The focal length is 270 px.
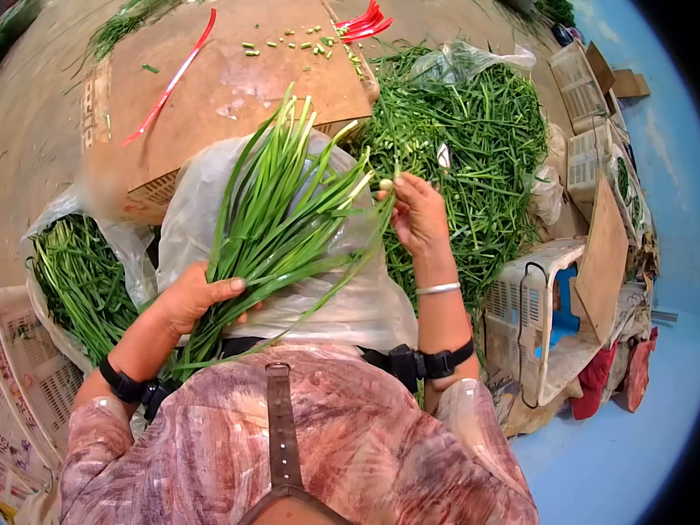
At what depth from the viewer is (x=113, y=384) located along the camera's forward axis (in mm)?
198

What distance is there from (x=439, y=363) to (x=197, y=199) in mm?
375

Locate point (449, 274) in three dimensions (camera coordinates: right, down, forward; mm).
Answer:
(127, 15, 327)

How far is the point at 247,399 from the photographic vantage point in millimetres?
189

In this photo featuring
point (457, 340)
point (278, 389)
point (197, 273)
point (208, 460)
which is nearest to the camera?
point (208, 460)

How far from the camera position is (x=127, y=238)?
1.325 feet

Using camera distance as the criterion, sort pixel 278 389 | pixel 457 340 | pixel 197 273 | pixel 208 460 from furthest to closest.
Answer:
pixel 457 340 > pixel 197 273 > pixel 278 389 > pixel 208 460

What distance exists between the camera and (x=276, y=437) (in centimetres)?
16.0

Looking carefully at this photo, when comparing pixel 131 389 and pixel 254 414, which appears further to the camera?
pixel 131 389

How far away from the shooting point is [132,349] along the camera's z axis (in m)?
0.219

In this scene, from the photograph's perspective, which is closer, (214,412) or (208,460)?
(208,460)

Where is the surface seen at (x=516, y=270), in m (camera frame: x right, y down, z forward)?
(0.552, 0.024, 0.761)

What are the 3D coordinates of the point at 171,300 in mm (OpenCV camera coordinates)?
(-189, 41, 239)

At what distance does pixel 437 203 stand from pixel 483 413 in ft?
0.843

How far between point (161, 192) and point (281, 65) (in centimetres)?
32.9

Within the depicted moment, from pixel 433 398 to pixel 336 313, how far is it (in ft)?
0.607

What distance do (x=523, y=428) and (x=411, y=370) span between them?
1.386 meters

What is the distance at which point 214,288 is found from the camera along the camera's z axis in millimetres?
259

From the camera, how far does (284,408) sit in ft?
0.616

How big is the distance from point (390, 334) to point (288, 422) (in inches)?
9.59

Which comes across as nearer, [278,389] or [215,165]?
[278,389]

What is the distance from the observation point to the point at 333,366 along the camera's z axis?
241 mm

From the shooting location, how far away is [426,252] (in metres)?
0.329
